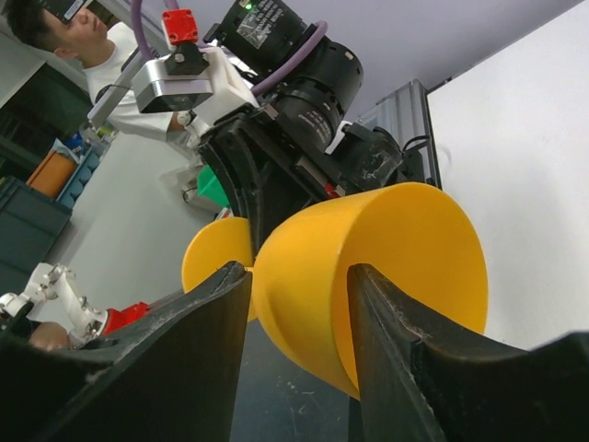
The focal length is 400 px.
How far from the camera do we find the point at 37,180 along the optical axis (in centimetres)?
221.3

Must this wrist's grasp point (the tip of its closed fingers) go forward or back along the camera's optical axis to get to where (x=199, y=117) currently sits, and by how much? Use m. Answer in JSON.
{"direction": "forward", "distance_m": 0.139}

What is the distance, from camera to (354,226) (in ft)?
0.414

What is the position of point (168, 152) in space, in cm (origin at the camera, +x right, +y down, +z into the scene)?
(-94.3, -51.7, 300.9)

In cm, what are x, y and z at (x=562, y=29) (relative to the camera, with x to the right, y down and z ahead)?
(37.4, -26.6, 53.6)

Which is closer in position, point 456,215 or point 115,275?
point 456,215

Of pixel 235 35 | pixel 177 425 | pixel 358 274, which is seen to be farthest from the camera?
pixel 235 35

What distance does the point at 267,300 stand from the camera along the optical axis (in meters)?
0.158

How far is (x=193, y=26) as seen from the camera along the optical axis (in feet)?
0.796

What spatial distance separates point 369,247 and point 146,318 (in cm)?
9.3

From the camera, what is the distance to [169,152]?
9.903ft

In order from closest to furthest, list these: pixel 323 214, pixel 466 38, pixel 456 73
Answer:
pixel 323 214
pixel 466 38
pixel 456 73

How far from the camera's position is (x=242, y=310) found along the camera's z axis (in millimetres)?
127

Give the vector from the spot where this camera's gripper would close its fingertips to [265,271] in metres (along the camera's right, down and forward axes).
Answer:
(-0.013, 0.003, 0.012)

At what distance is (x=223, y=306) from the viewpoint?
0.337ft

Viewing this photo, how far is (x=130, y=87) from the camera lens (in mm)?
856

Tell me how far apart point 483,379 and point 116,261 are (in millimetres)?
2530

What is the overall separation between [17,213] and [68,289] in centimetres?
145.3

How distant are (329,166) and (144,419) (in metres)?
0.236

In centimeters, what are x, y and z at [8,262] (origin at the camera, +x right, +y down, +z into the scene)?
(-134.7, 19.8, 189.1)

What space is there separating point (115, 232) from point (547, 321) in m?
2.433

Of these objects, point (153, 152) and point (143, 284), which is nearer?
point (143, 284)

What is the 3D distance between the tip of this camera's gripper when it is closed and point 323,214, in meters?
0.022

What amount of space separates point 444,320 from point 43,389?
2.95 inches

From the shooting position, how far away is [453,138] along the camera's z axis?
0.582 metres

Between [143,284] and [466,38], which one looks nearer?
[466,38]

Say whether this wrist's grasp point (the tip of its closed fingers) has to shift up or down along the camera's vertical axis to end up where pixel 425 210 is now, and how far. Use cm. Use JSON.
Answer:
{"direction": "up", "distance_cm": 2.2}
